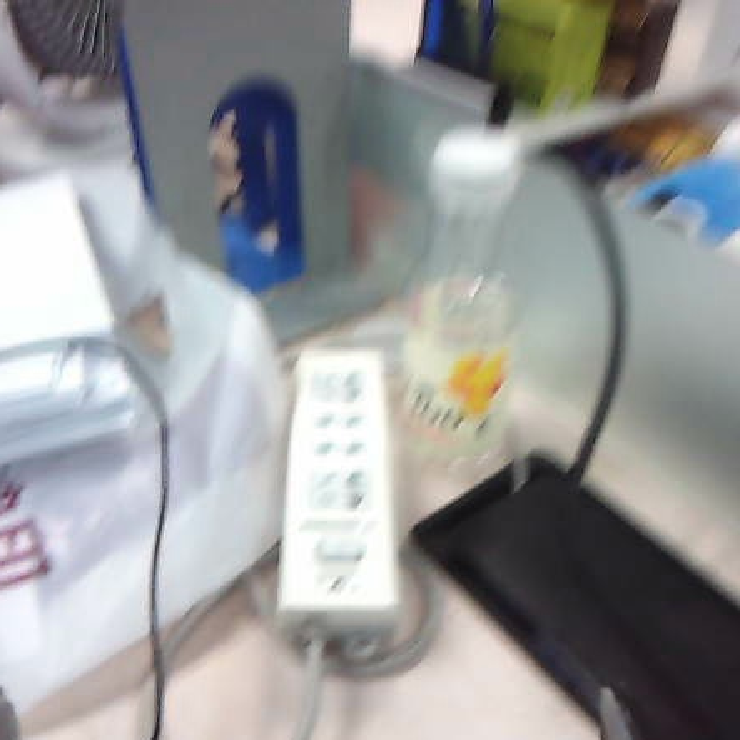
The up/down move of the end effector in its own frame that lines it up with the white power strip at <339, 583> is 17.6 centimeters down.
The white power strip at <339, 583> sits 26.1 centimeters from the gripper's fingertips.
